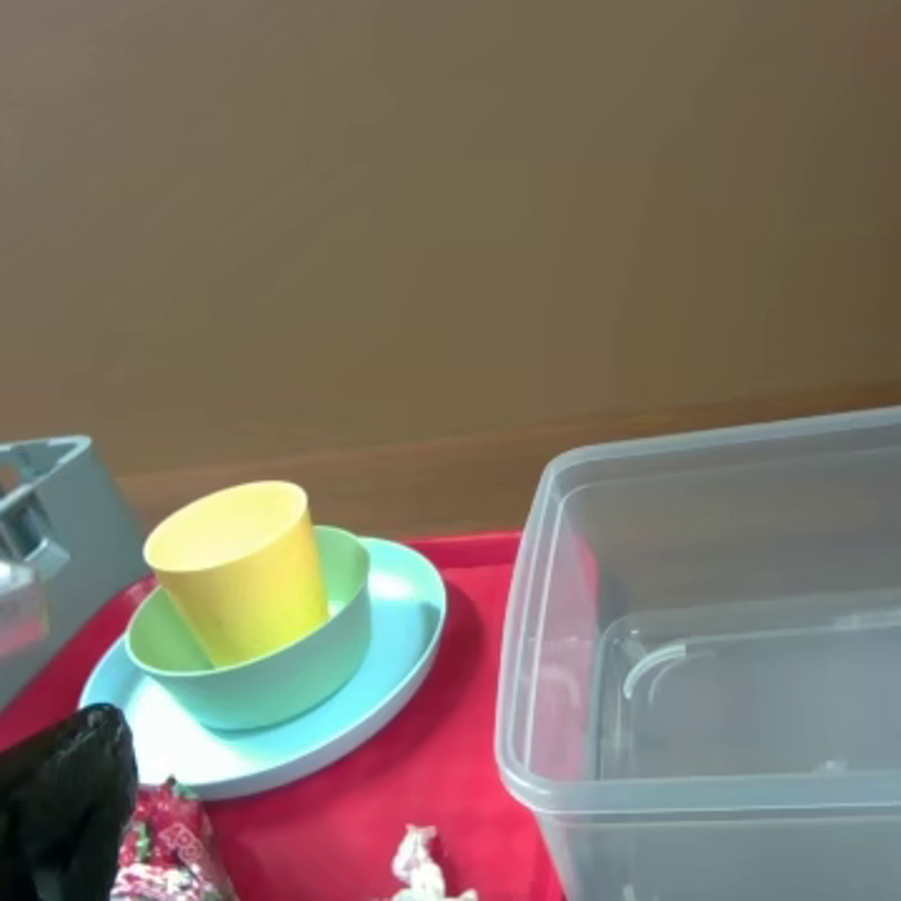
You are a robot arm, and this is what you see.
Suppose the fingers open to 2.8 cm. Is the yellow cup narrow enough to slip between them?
No.

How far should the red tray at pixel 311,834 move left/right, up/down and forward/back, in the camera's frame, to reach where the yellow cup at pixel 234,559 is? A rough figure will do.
Left by 4 cm / up by 11 cm / forward by 2 cm.

